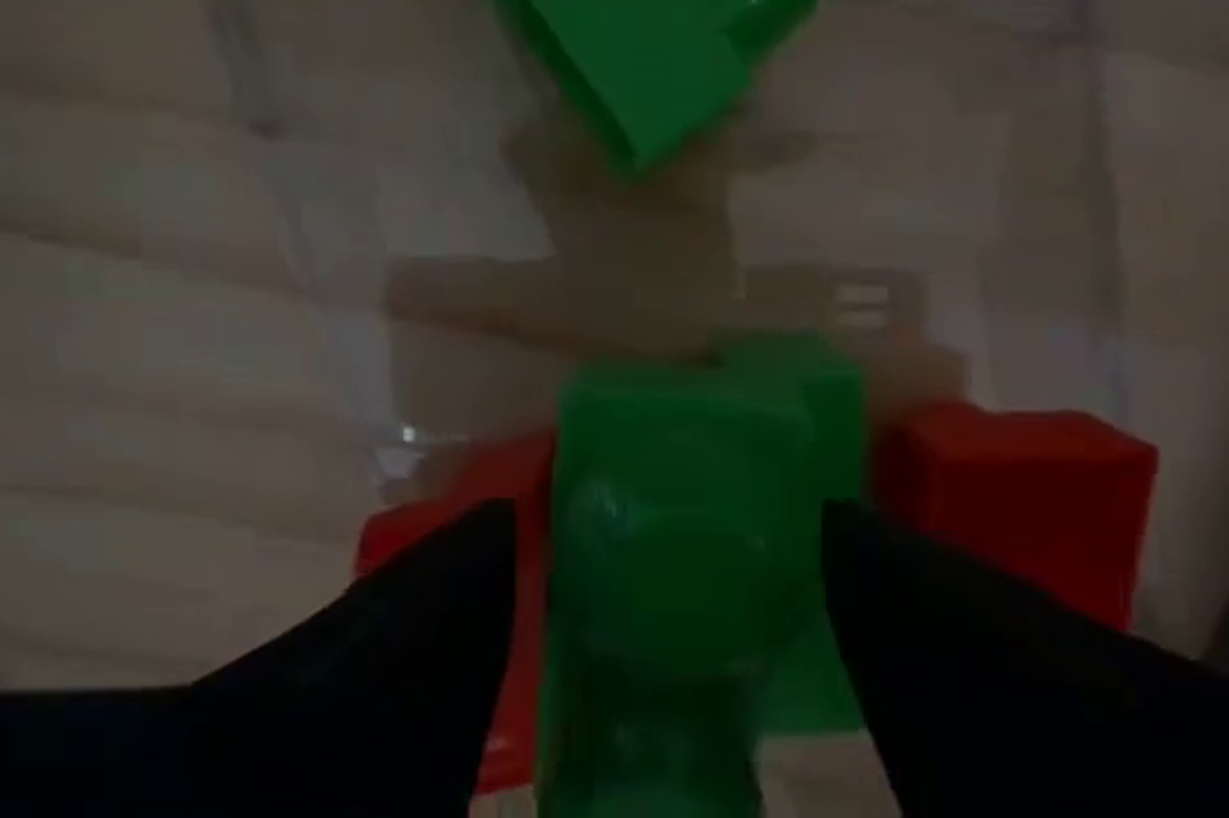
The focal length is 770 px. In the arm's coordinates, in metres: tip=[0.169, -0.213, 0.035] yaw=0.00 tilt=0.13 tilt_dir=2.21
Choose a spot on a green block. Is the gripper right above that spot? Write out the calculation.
Green block: pixel (701, 512)
Going straight down, the gripper lands at: (675, 527)
Gap right in the picture ≈ 0.003 m
Gap up in the picture ≈ 0.005 m
Picture right, in the arm's axes = (cos(yaw), sin(yaw)) = (cos(0.00), sin(0.00)) = (1.000, 0.000)
Picture up, in the arm's axes = (-sin(yaw), cos(yaw)) = (0.000, 1.000)
Move = gap right × picture right + gap up × picture up = 0.003 × (1.000, 0.000) + 0.005 × (0.000, 1.000) = (0.003, 0.005) m
Goal = tip + move = (0.169, -0.213) + (0.003, 0.005) = (0.172, -0.208) m
Distance to move = √(0.003² + 0.005²) = 0.006 m
Lined up (within 0.02 m)? 0.006 < 0.02, so yes
